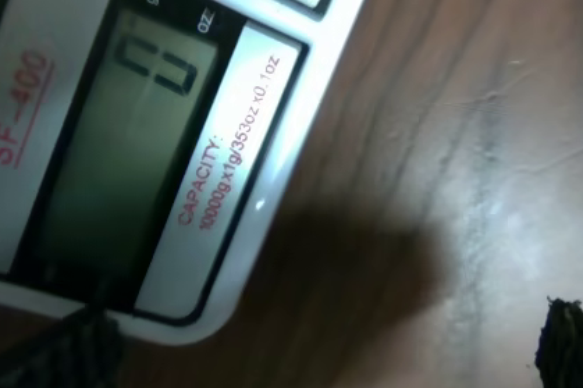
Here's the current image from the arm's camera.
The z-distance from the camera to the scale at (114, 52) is 3.5 in.
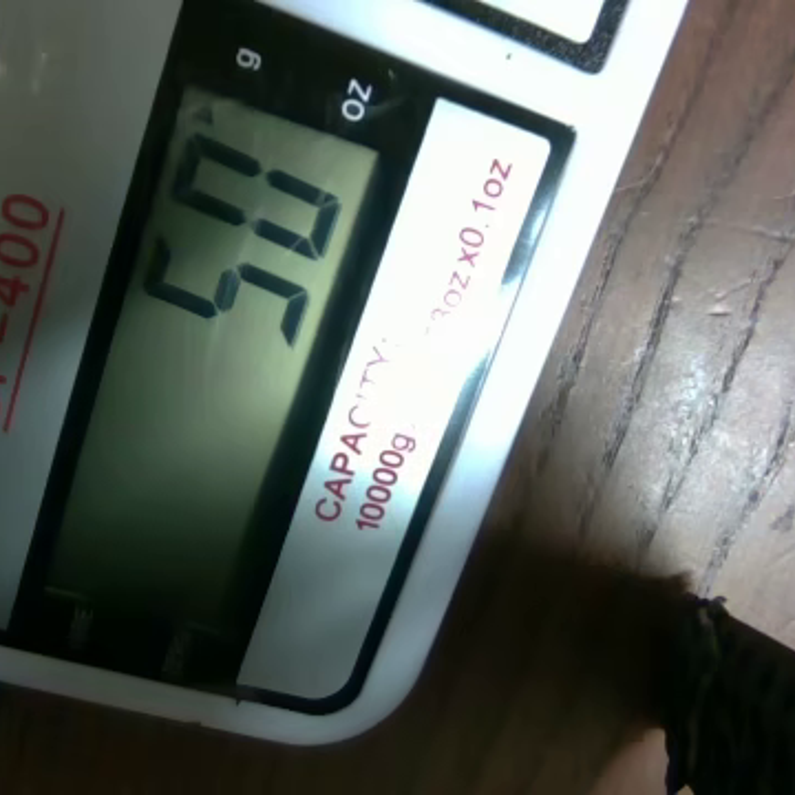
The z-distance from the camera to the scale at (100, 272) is 2.8 in.
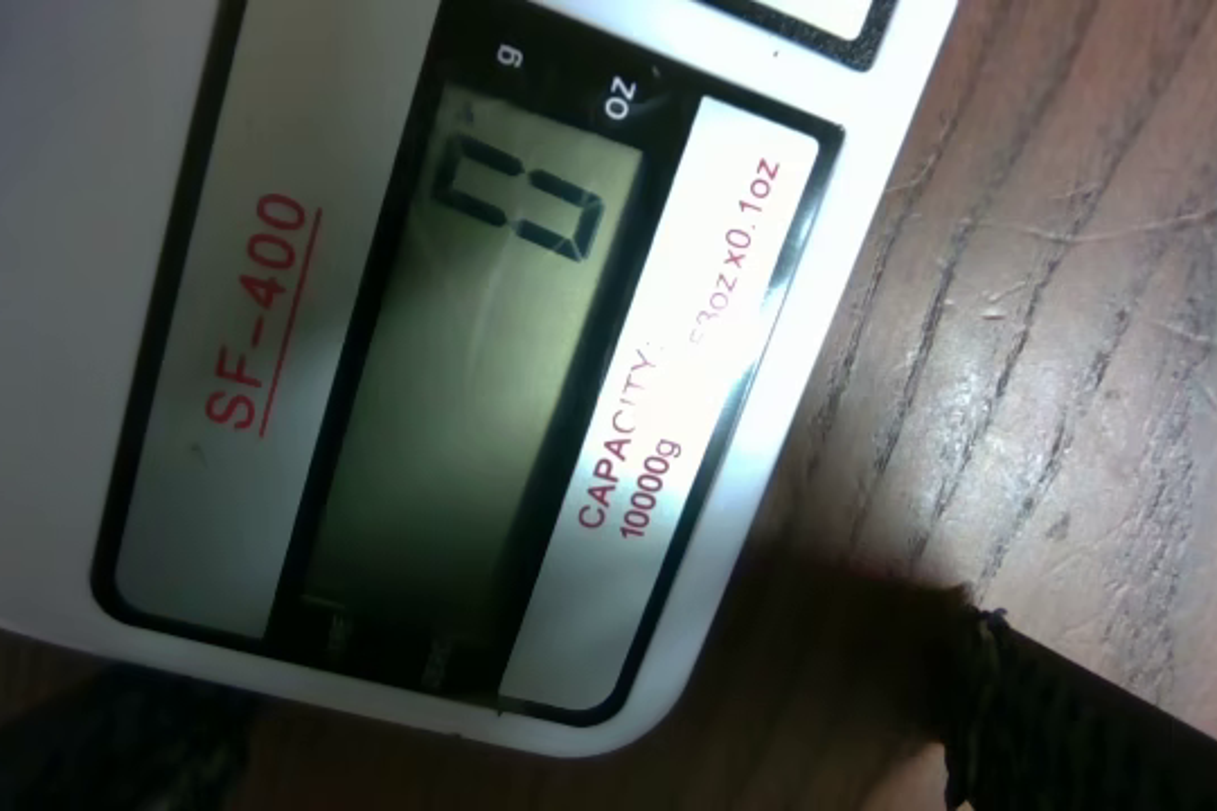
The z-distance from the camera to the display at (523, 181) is 2.7 in.
